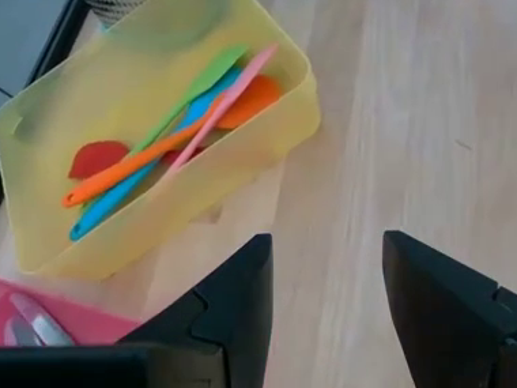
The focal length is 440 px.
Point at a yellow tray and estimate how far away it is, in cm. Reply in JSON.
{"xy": [105, 95], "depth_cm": 43.3}
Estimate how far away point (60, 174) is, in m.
0.410
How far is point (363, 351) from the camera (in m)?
0.274
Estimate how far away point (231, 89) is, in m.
0.353
